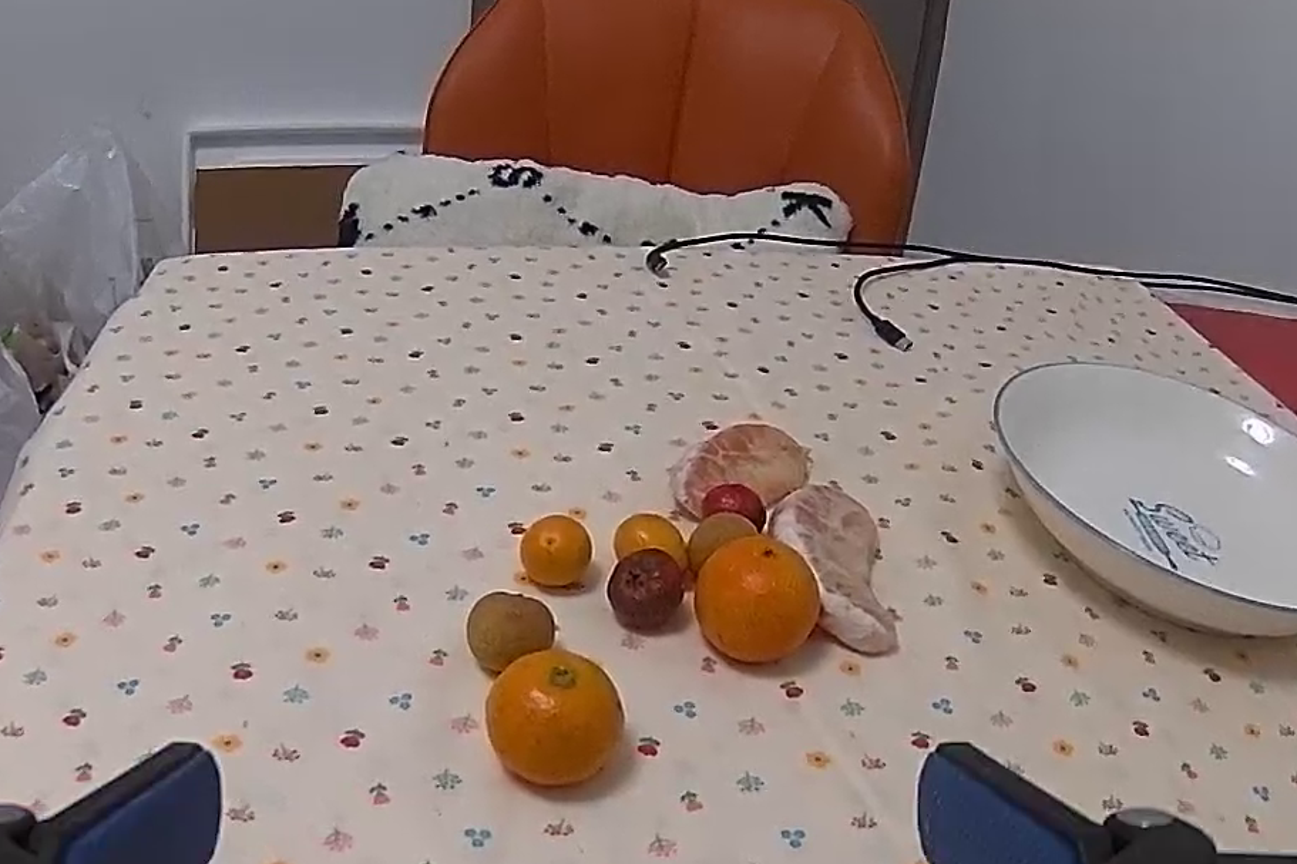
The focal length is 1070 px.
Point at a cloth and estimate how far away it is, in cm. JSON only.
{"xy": [407, 195], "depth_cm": 95.7}
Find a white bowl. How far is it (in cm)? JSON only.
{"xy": [1182, 497], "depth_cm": 46.3}
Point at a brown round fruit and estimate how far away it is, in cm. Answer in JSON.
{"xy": [652, 581], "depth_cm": 35.6}
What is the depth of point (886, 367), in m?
0.566
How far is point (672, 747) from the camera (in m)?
0.319
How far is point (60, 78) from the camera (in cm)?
159.2
